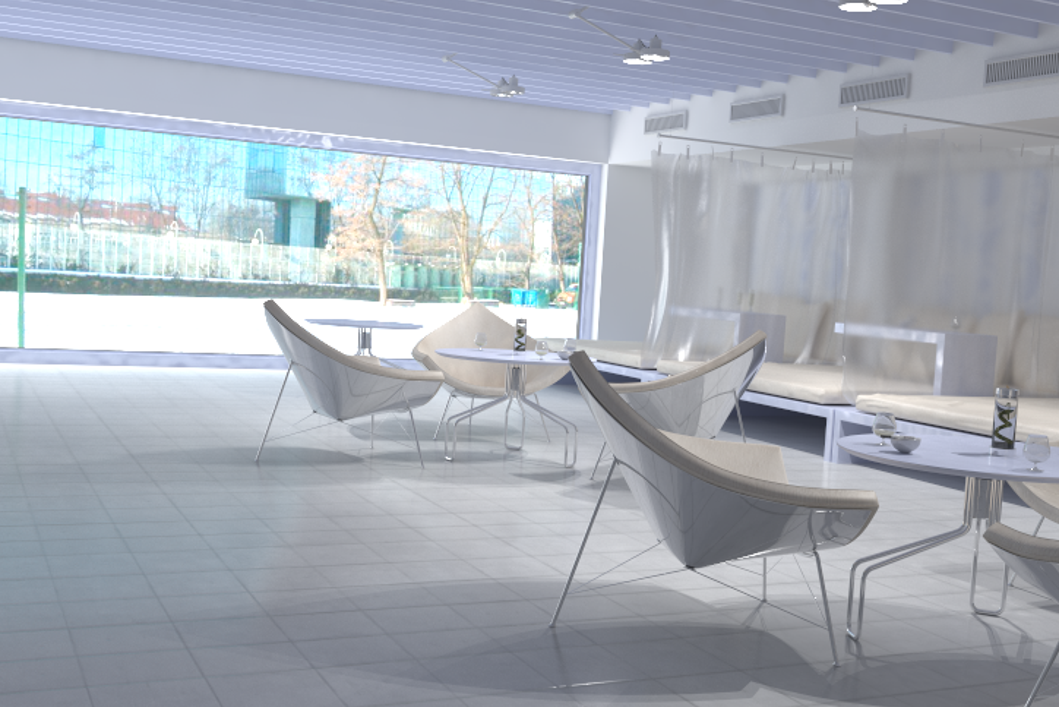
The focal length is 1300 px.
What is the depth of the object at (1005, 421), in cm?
362.0
